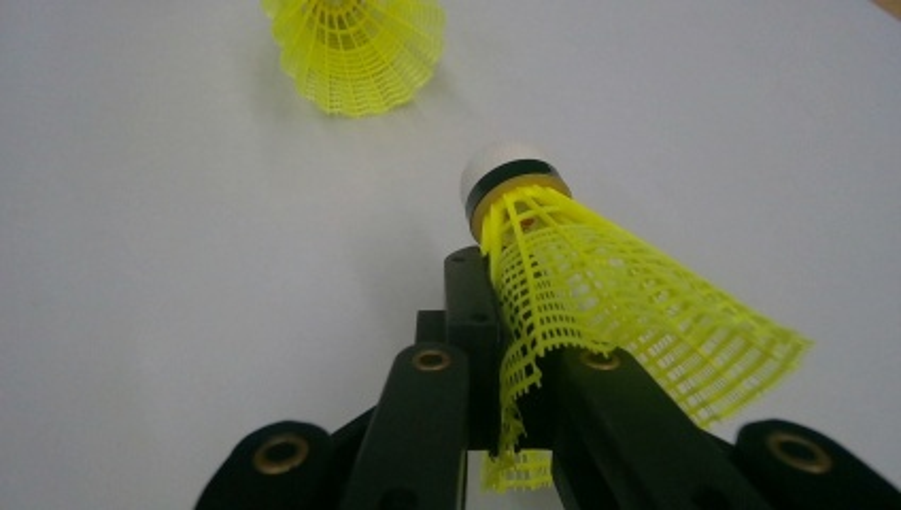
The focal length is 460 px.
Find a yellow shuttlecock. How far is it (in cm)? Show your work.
Pixel: (362, 45)
Endpoints: (281, 58), (438, 58)
Size in pixels = 438 − 281 = 157 px
Actual size ≈ 6.5 cm
Distance from the camera = focal length × actual size / size in pixels = 460 × 6.5 / 157 = 19.0 cm
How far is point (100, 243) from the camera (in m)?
0.155
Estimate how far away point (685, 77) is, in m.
0.240
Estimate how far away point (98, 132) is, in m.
0.179
